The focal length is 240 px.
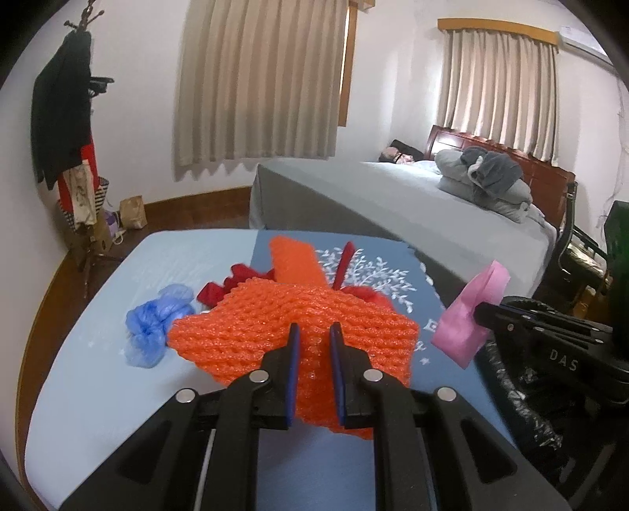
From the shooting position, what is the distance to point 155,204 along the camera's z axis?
1680 mm

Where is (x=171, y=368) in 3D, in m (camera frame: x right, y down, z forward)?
(-0.156, 0.110, 0.213)

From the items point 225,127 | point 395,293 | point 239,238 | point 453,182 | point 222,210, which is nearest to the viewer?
point 395,293

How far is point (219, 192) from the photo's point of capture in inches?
77.25

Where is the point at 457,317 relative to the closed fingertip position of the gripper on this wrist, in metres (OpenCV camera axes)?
(0.112, 0.004, 0.032)

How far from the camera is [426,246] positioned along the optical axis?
676mm

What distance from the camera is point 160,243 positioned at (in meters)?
0.430

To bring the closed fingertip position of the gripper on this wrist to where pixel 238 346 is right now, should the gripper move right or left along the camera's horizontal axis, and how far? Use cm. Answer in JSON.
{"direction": "left", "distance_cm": 4.1}

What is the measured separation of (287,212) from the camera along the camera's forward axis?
1.360 meters

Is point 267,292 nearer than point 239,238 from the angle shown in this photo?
Yes

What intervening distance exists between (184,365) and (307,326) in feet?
0.594

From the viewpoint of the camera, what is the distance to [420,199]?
3.555 ft

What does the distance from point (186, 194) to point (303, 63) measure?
62.73 inches

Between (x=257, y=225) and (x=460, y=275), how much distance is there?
1.401 metres

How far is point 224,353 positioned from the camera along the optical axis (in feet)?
0.394

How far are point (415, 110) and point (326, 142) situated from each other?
4.682 ft

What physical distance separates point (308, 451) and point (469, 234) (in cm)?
86.6

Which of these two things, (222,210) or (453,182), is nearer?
(453,182)

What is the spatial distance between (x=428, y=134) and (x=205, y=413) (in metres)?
3.184

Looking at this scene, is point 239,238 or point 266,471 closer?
point 266,471

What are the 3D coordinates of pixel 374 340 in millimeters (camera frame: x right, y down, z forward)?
(35, 42, 131)

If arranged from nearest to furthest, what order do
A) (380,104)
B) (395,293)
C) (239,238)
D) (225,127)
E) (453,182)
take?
(395,293), (239,238), (453,182), (225,127), (380,104)

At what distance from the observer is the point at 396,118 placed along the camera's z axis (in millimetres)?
2555

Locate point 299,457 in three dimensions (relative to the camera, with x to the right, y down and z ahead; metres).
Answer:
(-0.013, 0.161, 0.158)

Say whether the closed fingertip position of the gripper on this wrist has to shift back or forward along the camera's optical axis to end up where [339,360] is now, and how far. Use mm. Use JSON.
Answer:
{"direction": "back", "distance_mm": 40}

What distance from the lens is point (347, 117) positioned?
2.241 metres

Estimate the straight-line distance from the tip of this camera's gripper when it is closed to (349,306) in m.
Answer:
0.028
